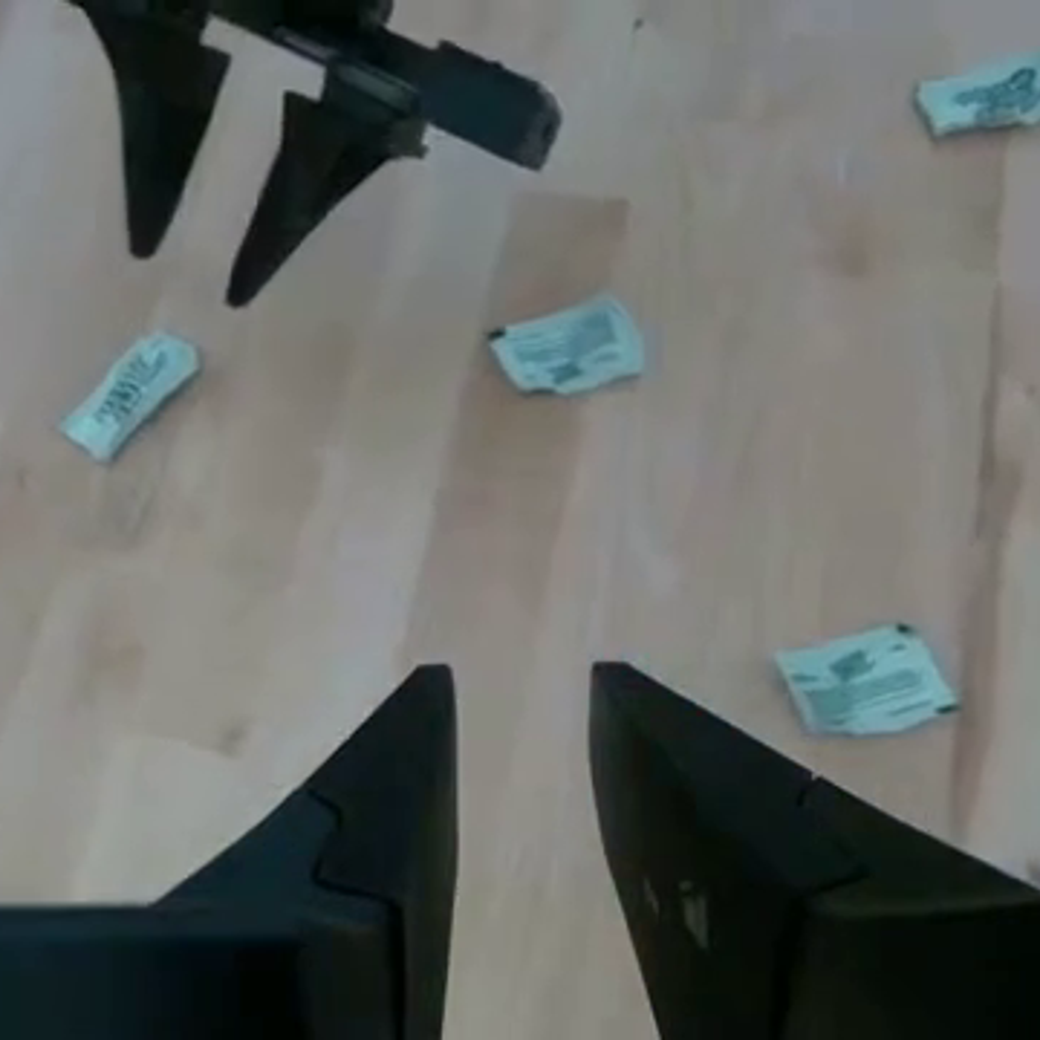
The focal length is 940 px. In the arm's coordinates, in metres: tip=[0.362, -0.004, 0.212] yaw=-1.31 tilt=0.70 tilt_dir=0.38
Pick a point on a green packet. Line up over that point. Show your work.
Green packet: at (1012, 91)
Where the gripper would land: (526, 807)
Offset right in the image ≈ 0.205 m
Offset up in the image ≈ 0.270 m
Image right, in the arm's axes = (cos(yaw), sin(yaw)) = (cos(-1.31), sin(-1.31)) = (0.258, -0.966)
Image up, in the arm's axes = (-sin(yaw), cos(yaw)) = (0.966, 0.258)
Move = offset right × image right + offset up × image up = 0.205 × (0.258, -0.966) + 0.270 × (0.966, 0.258) = (0.314, -0.128) m
Goal = tip + move = (0.362, -0.004) + (0.314, -0.128) = (0.676, -0.132) m
Length of the move = √(0.314² + (-0.128)²) = 0.339 m
Already lined up (within 0.02 m)? 0.339 ≥ 0.02, so no
